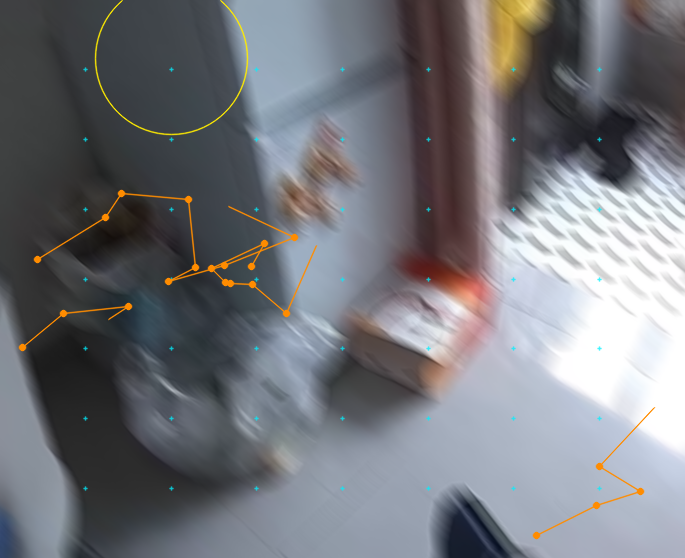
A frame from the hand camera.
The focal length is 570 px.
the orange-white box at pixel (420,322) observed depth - 115.8 centimetres
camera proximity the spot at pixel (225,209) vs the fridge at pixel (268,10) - The fridge at pixel (268,10)
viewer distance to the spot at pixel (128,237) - 109.9 centimetres
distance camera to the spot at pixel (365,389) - 117.4 centimetres
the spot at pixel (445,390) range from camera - 115.1 centimetres
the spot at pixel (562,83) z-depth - 159.5 centimetres
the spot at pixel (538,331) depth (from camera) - 126.4 centimetres
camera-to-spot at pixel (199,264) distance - 112.8 centimetres
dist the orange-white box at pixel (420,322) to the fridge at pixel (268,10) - 66.8 centimetres
